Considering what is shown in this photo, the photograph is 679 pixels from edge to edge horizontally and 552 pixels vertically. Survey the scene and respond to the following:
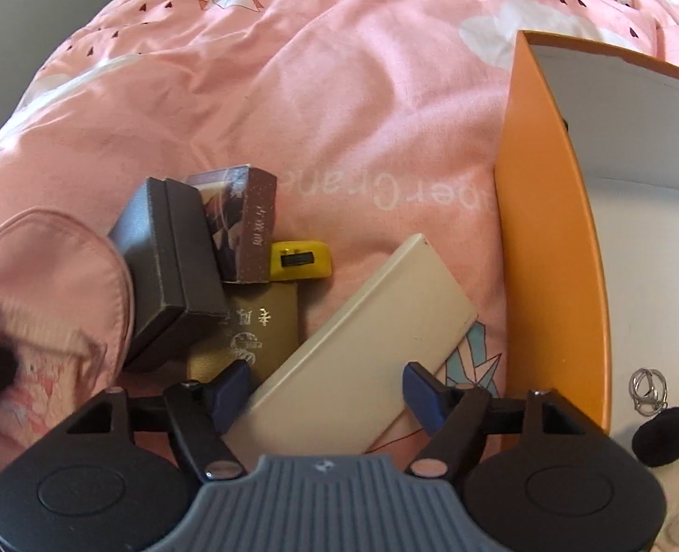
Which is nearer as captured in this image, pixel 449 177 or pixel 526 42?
pixel 526 42

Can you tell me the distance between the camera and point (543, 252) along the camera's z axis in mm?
121

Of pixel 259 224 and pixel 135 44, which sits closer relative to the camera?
pixel 259 224

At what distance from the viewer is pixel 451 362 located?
0.181m

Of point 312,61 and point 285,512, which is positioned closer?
point 285,512

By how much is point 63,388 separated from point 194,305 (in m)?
0.065

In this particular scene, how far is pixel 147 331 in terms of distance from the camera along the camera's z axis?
0.125m

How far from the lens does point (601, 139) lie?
0.529 feet

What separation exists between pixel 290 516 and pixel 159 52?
36.1cm

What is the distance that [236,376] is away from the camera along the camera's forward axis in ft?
0.369

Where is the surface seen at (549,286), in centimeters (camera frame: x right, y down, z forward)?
(7.9, 0.3, 11.5)

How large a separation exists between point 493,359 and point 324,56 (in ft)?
0.805

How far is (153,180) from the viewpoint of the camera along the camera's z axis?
0.463 ft

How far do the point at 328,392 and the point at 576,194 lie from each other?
122 mm

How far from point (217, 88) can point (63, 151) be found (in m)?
0.139

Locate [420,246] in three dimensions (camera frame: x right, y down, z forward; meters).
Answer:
(0.039, -0.014, 0.164)

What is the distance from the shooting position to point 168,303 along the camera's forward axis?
119 mm

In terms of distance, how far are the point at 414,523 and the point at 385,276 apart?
0.397 feet

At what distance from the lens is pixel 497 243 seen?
198 mm

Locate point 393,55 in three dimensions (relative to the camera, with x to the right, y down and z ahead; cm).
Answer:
(4.2, -16.9, 22.8)

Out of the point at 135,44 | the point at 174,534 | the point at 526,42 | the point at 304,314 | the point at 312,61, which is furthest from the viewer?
the point at 135,44

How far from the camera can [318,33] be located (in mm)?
246

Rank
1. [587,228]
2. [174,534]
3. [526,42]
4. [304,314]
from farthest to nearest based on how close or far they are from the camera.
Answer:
1. [304,314]
2. [526,42]
3. [587,228]
4. [174,534]
